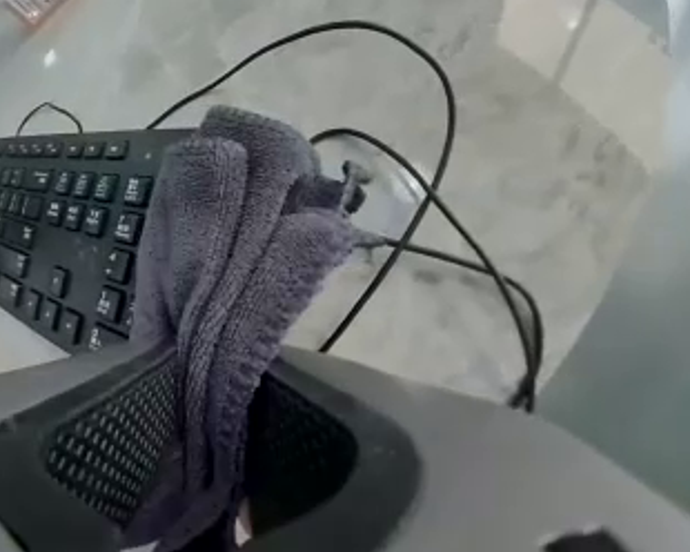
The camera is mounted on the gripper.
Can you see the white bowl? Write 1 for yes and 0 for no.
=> 0
How far would I have to move to get from the spot at [430, 132] to the spot at [368, 279] in a straight line? (in centimetres)
=> 7.1cm.
Now determine: the spot at [161, 121] or the spot at [346, 372], which is farther from the camera?
=> The spot at [161, 121].
Is a bunched grey cloth in the frame? Write 1 for yes and 0 for no.
=> 1
